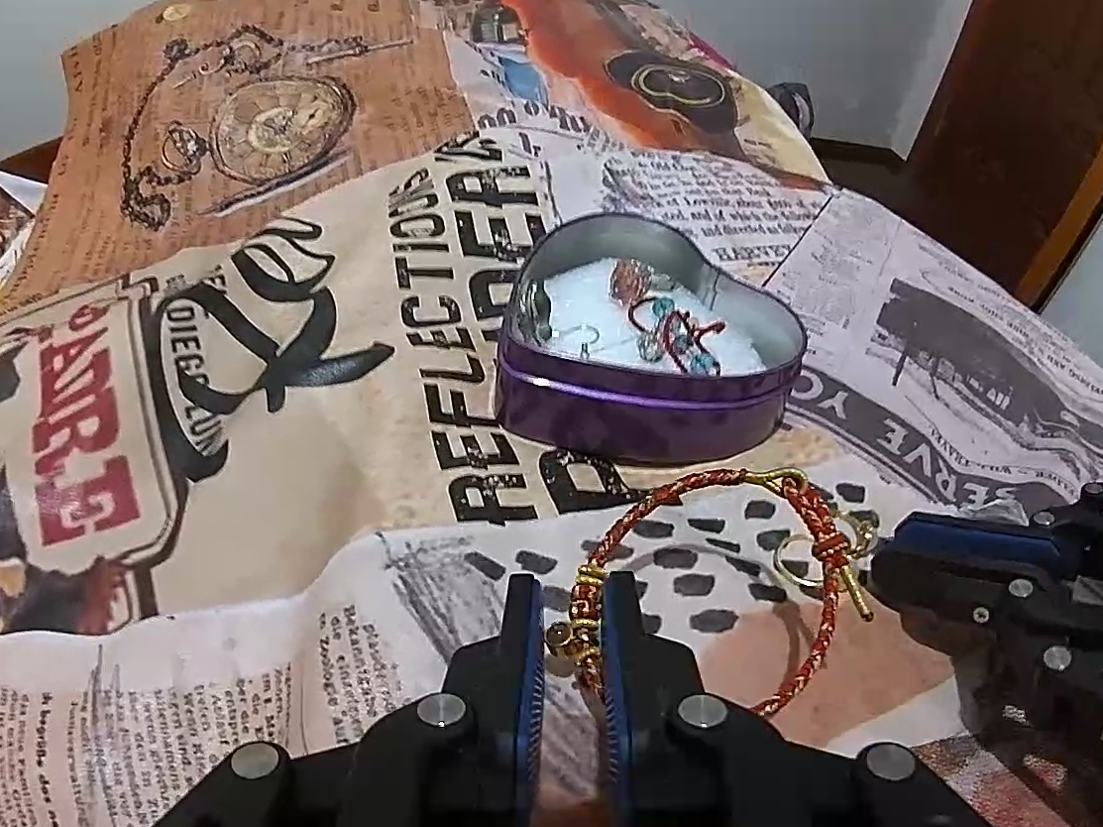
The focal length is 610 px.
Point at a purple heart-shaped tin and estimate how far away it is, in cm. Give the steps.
Pixel: (587, 407)
Opposite edges: (508, 305), (792, 388)
Size in pixels = √((792 − 508)² + (388 − 305)²) = 296 px
Physical size ≈ 9.0 cm
Depth = focal length × physical size / size in pixels = 610 × 9.0 / 296 = 18.5 cm
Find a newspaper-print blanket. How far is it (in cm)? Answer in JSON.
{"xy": [213, 492], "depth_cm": 16.3}
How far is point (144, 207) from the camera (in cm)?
35.6
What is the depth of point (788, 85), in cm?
137.4
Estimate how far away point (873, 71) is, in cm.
155.8
